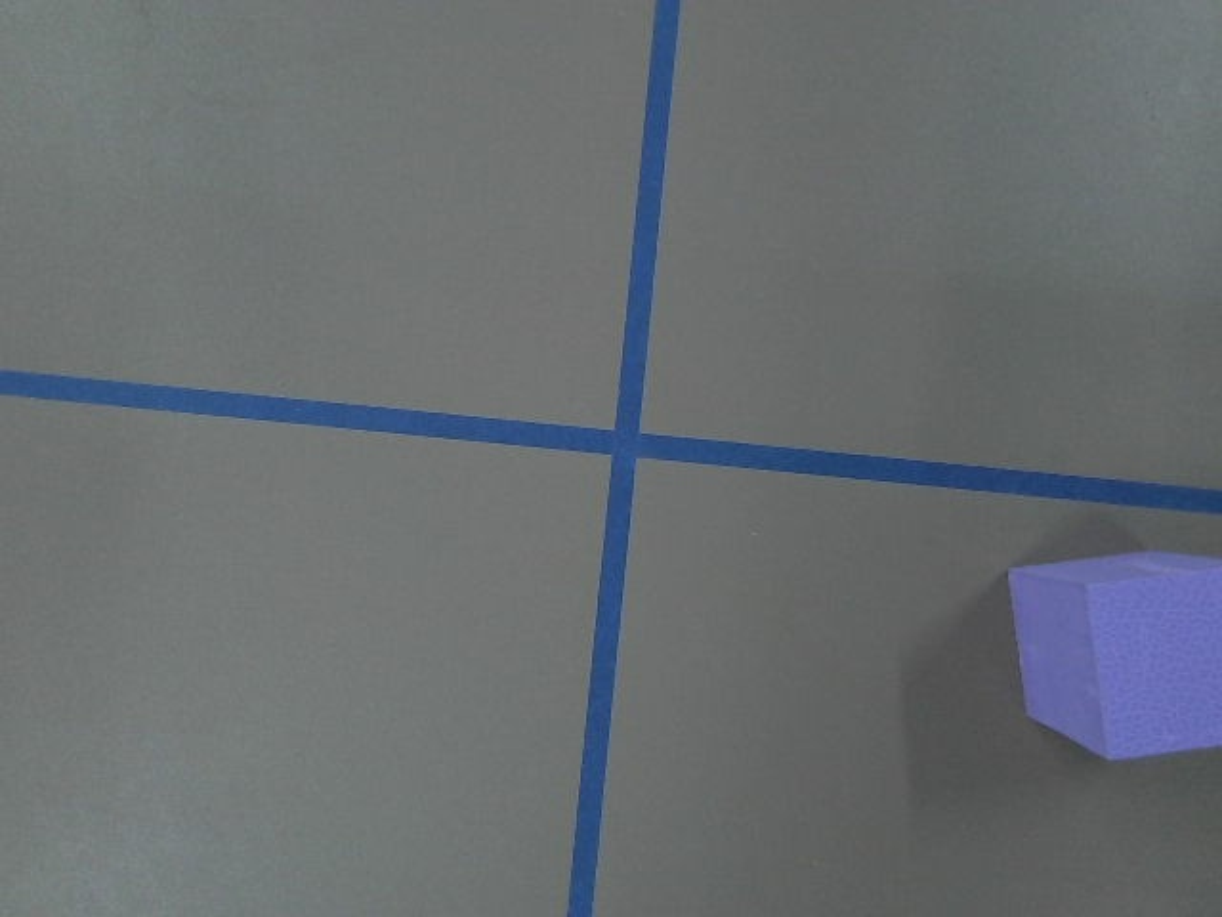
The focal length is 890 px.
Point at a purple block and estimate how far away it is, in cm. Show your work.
Position in the image: (1117, 631)
Opposite edges: (1113, 557), (1137, 755)
Size in the image = √((1137 - 1113)² + (755 - 557)²) = 199 px
True size ≈ 7.3 cm
Depth = focal length · true size / size in the image = 890 · 7.3 / 199 = 32.6 cm
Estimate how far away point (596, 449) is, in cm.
35.9
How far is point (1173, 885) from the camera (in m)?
0.360
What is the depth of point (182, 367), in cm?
35.7
